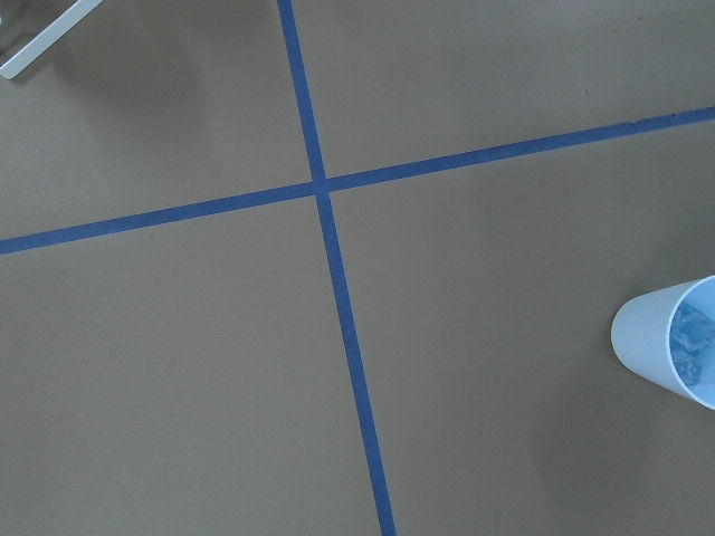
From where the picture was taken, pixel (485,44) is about 15 inches away.
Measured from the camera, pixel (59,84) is 15 inches away.
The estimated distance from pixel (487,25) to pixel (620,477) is 13 inches.
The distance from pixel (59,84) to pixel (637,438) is 19 inches.
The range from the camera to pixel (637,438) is 14 inches.
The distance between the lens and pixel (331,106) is 15 inches.
